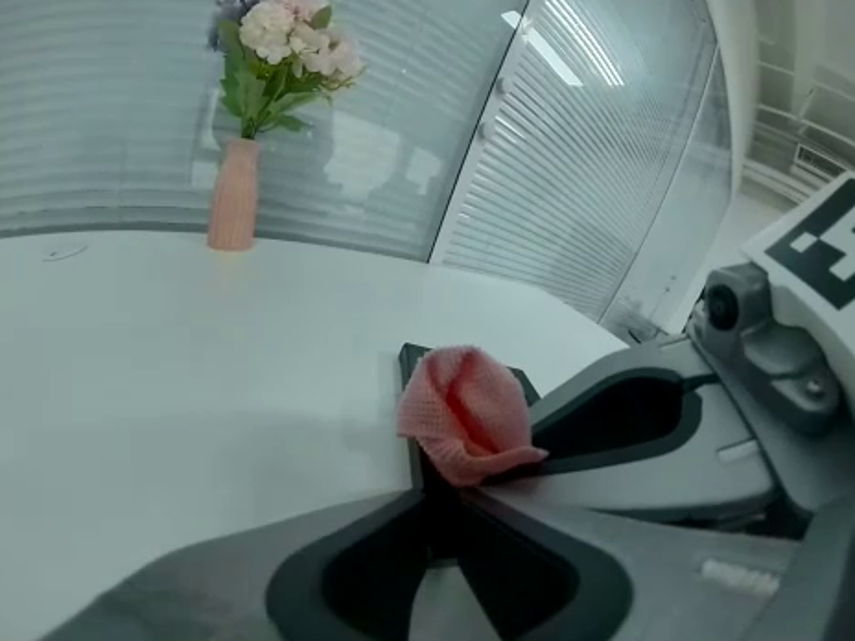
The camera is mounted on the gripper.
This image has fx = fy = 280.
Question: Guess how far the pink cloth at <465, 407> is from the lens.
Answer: Estimated at 98 mm.

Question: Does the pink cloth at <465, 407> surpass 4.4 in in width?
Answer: no

